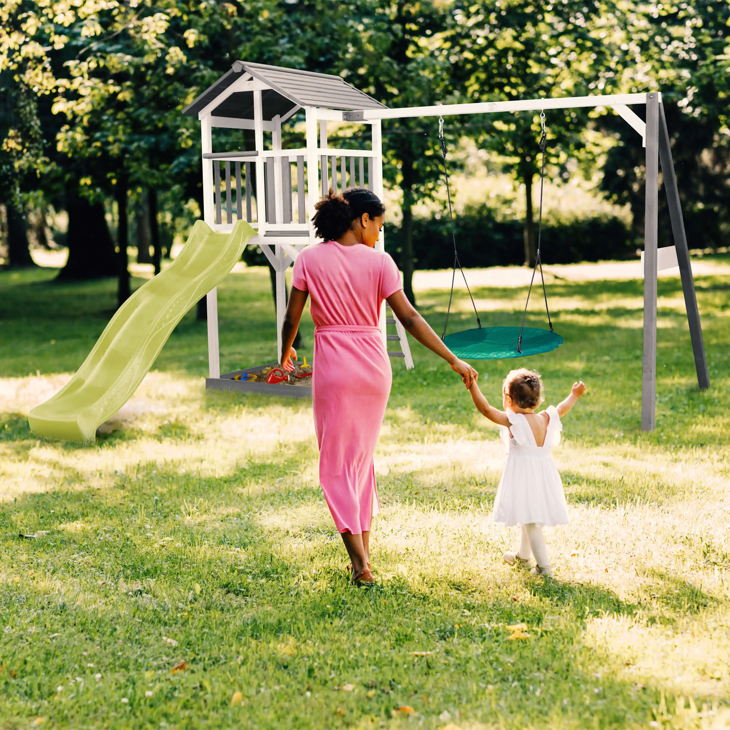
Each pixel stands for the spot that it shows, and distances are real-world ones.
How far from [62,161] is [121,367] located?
1190 cm

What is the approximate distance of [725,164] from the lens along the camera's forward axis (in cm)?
2909

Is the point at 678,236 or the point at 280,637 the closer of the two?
the point at 280,637

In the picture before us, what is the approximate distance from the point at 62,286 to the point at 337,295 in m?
23.9

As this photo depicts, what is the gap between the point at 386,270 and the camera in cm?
459

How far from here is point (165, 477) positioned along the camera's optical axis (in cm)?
707

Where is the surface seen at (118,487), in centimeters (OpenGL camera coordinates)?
(-186, -93, -684)

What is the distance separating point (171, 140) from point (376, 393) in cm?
1085

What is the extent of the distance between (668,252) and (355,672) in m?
6.09

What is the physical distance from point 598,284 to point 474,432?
16.2 m

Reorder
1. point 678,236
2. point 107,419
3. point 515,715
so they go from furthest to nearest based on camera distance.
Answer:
point 678,236 > point 107,419 > point 515,715

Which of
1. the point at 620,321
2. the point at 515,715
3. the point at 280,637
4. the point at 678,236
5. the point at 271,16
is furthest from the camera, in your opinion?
the point at 620,321

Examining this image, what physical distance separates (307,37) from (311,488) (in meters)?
8.66

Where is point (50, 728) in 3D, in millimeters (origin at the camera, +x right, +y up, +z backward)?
(-1181, -1368, -3408)

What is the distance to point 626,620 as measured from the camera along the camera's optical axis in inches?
164

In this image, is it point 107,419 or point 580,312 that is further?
point 580,312

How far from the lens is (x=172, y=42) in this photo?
13.8 metres

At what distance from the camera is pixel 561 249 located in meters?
31.6

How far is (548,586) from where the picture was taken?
4.64 metres

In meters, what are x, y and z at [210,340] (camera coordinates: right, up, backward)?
(-1.68, 0.27, -9.87)

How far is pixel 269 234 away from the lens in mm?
9320

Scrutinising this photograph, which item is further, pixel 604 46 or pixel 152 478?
pixel 604 46

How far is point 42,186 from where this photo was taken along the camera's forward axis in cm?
1761
